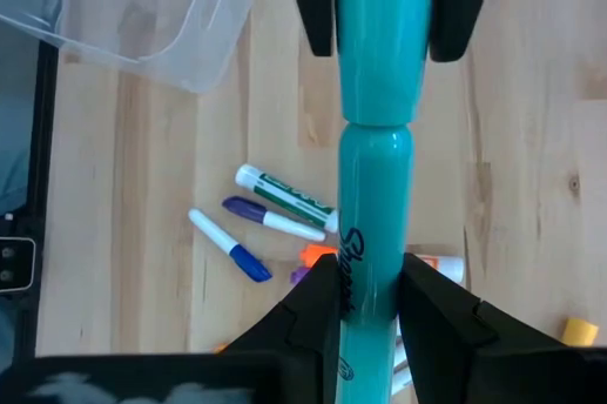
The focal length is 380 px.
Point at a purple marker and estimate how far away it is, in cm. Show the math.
Position in the image: (240, 206)
Edge pixels: (224, 200), (324, 238)
Size in pixels = sqrt((324 - 224)**2 + (238 - 200)**2) = 107 px
Actual size ~ 8.8 cm
Distance = focal length * actual size / size in pixels = 380 * 8.8 / 107 = 31.3 cm
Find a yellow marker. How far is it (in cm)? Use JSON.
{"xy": [581, 332], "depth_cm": 26.3}
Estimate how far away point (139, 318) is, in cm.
31.8
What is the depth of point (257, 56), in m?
0.33
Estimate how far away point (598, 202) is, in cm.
28.7
